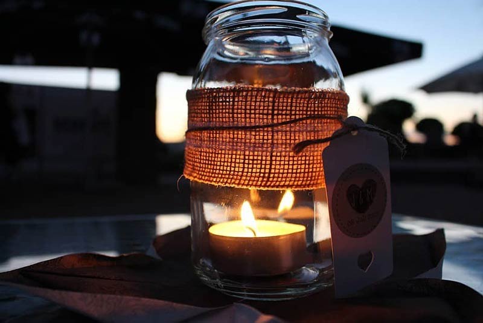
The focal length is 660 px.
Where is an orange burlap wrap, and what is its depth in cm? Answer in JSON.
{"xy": [259, 144], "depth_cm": 26.7}
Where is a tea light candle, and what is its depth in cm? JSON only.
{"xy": [256, 245], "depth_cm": 25.9}
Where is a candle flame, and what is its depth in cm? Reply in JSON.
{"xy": [248, 218], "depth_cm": 27.6}
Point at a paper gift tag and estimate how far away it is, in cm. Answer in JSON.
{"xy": [358, 208], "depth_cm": 25.9}
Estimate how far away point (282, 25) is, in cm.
28.6
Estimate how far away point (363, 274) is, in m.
0.258
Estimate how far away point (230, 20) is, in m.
0.286
